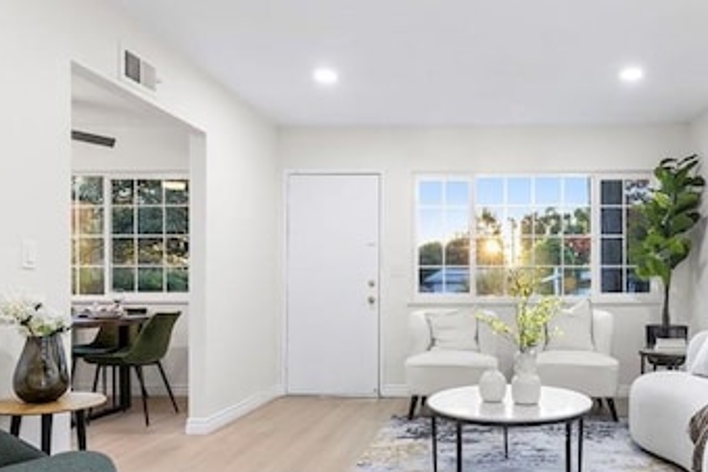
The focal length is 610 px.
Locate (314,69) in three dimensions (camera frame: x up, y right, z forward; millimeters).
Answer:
(1134, -229, 4589)

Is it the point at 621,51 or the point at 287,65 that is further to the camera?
the point at 287,65

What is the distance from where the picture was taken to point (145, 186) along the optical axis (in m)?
6.68

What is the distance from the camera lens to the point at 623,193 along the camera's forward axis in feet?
18.4

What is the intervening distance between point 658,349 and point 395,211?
2.74 meters

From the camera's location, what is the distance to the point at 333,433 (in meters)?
4.41

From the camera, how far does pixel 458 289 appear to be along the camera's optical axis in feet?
19.2

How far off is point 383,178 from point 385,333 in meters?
1.49

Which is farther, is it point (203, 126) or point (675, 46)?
point (203, 126)

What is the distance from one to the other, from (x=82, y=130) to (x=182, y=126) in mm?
2524

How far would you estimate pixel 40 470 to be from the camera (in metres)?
2.21

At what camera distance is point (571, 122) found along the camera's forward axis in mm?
5558

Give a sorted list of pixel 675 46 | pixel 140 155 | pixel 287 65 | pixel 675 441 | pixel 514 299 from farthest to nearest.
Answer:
pixel 140 155
pixel 514 299
pixel 287 65
pixel 675 46
pixel 675 441

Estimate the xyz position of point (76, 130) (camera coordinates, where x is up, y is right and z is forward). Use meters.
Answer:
(0.91, -2.43, 6.35)

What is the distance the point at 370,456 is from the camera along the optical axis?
12.3 ft

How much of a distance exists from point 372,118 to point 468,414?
3521mm

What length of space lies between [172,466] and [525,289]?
2.37 meters

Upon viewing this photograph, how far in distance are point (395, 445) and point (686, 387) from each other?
188 cm

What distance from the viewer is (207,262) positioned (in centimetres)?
478

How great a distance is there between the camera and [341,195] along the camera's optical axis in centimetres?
614

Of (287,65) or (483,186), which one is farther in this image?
(483,186)

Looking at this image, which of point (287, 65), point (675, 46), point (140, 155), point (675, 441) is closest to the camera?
point (675, 441)

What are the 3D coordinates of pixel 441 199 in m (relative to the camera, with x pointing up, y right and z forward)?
(0.35, 0.88, 5.98)
